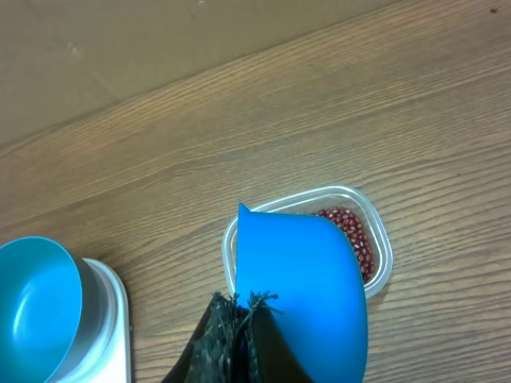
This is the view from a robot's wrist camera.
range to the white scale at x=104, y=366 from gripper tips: 38.0cm
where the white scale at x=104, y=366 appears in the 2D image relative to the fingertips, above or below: below
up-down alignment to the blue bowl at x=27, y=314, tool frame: down by 24.7cm
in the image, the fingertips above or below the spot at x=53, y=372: above
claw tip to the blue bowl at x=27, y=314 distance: 44.6cm
